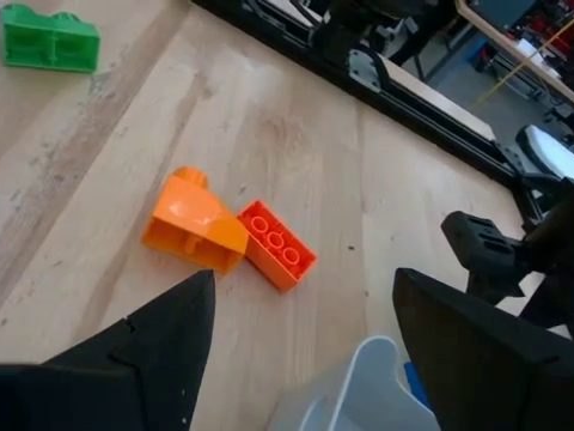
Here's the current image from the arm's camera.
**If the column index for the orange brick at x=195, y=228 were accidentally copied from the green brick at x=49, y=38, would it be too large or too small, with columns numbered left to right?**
too small

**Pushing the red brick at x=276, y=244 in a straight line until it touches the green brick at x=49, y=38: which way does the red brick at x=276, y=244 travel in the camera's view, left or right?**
left

